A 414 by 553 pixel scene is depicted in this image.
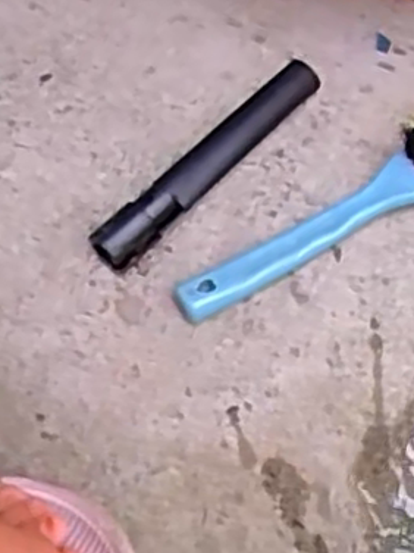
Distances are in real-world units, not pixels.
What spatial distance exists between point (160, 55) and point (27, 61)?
0.083 m

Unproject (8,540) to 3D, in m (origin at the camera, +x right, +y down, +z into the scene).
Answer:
(-0.064, 0.086, 0.304)

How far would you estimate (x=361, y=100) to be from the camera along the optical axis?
1.710 feet

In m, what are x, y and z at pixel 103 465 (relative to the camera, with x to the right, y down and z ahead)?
(-0.049, 0.090, 0.442)

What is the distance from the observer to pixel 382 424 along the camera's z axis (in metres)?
0.436

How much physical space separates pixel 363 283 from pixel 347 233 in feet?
0.092

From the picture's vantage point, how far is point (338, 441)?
435 millimetres

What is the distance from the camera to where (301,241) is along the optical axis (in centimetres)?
47.2

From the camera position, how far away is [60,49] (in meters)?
0.568

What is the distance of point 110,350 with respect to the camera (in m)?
0.471

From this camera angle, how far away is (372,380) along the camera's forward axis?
448 mm

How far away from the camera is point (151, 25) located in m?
0.565

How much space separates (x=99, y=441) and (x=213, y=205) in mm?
144

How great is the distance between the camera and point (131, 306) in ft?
1.577

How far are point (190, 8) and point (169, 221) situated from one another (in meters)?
0.158

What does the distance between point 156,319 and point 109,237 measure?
4.9 cm

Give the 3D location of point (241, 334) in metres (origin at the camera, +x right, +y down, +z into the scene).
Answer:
(0.018, 0.030, 0.466)

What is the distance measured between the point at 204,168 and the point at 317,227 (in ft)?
0.242
